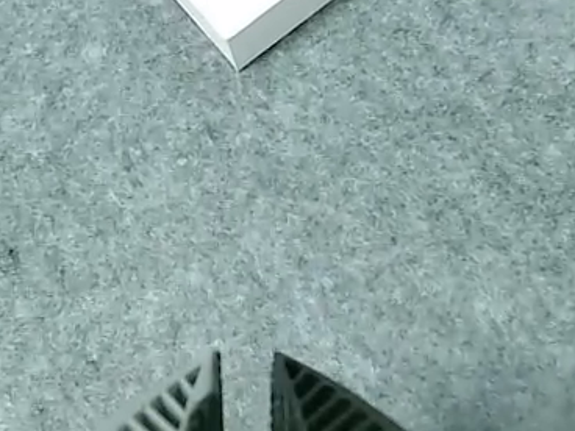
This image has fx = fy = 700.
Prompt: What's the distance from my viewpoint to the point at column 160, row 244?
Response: About 9.5 inches

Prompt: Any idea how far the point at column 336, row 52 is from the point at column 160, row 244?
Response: About 3.6 inches

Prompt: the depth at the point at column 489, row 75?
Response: About 9.7 inches

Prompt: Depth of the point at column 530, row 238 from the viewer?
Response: About 9.0 inches

